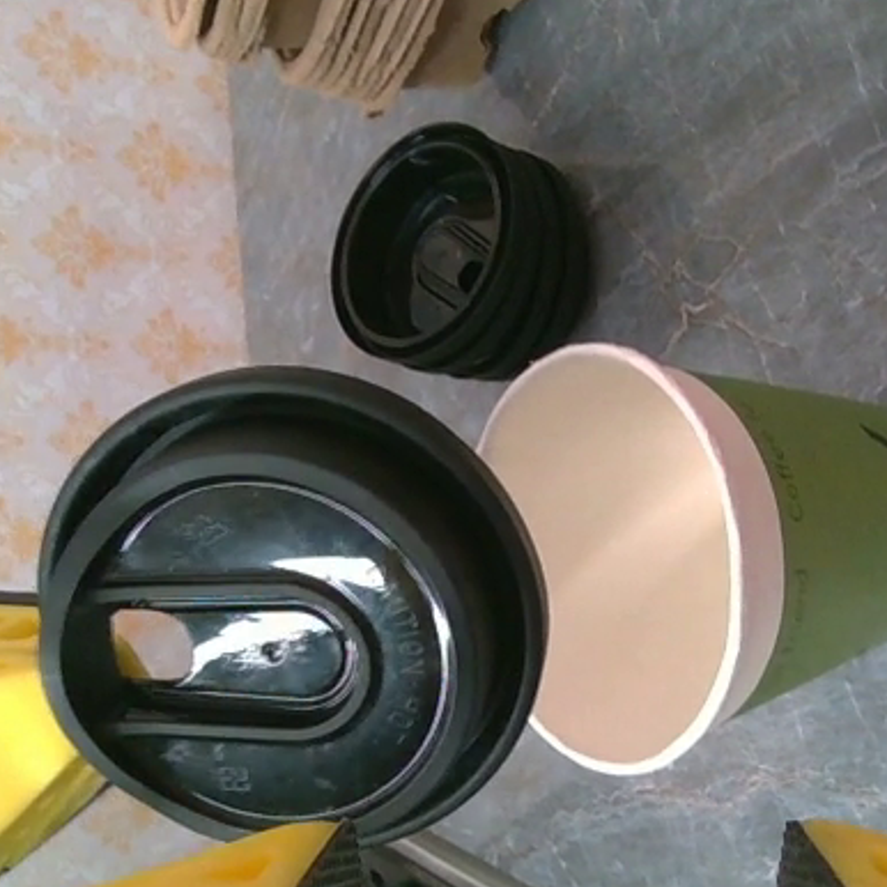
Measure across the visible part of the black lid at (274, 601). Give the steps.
Real size ≈ 8.1 cm
Edges: (43, 595), (541, 610)
Apparent size = √((541 - 43)² + (610 - 595)²) = 498 px
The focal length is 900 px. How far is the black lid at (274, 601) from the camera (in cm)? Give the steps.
Distance = focal length × real size / apparent size = 900 × 8.1 / 498 = 14.6 cm
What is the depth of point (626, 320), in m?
0.332
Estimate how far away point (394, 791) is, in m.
0.148
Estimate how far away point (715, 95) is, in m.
0.289
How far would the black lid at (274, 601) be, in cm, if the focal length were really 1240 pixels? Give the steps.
Distance = focal length × real size / apparent size = 1240 × 8.1 / 498 = 20.2 cm
